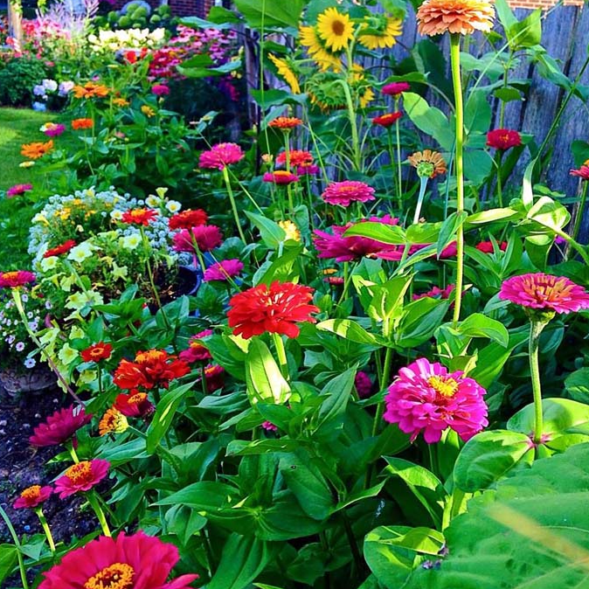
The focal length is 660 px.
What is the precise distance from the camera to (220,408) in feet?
3.41

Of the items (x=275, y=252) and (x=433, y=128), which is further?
(x=433, y=128)

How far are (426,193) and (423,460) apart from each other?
1156mm

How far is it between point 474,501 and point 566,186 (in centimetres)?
164

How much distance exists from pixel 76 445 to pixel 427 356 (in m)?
0.67

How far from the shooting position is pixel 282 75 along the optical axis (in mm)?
2626

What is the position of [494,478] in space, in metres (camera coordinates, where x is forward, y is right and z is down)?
(0.68, 0.21, 0.19)

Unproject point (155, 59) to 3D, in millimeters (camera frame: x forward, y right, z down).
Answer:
(4652, -984, -1657)

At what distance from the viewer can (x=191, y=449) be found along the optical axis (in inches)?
40.9

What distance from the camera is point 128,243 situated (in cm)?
238

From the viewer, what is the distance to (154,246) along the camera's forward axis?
8.73ft

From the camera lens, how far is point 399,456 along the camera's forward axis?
1.01 m

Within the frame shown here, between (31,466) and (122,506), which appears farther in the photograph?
(31,466)

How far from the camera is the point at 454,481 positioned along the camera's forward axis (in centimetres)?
69

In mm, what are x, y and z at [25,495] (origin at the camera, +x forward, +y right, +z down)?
(1124, -459, 343)

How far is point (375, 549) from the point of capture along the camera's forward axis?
69 centimetres

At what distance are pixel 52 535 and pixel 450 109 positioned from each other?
74.8 inches

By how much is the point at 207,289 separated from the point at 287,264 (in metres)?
0.43

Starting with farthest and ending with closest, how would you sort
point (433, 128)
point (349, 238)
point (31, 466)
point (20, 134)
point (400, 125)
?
point (20, 134) > point (400, 125) > point (31, 466) > point (433, 128) > point (349, 238)

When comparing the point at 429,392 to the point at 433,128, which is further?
the point at 433,128

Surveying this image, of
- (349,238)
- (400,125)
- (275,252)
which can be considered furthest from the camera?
(400,125)

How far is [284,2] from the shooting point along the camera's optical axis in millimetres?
2351

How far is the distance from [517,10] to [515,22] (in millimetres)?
462
